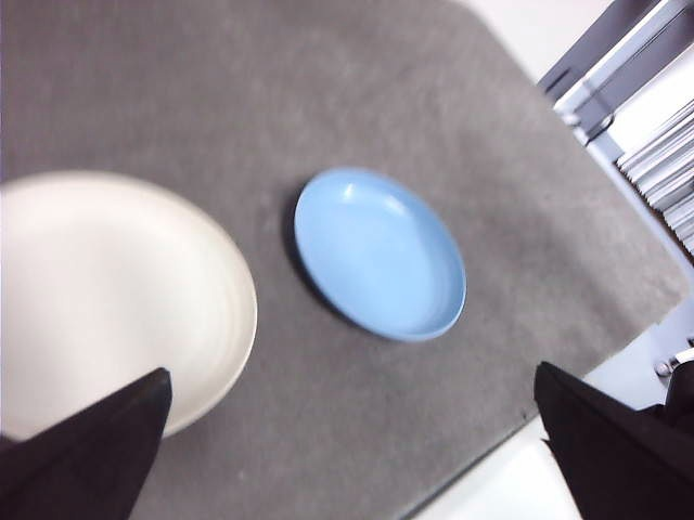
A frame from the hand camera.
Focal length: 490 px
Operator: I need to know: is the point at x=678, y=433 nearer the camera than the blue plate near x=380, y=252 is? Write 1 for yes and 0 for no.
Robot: 1
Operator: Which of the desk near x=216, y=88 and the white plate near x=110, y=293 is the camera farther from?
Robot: That's the desk.
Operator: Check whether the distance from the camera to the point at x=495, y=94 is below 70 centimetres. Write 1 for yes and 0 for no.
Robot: 0
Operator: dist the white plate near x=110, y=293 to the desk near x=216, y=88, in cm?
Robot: Around 27.2 centimetres.
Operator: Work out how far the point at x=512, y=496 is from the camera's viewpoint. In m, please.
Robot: 0.437 metres.
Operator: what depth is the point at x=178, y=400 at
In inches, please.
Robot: Close to 13.0 inches.
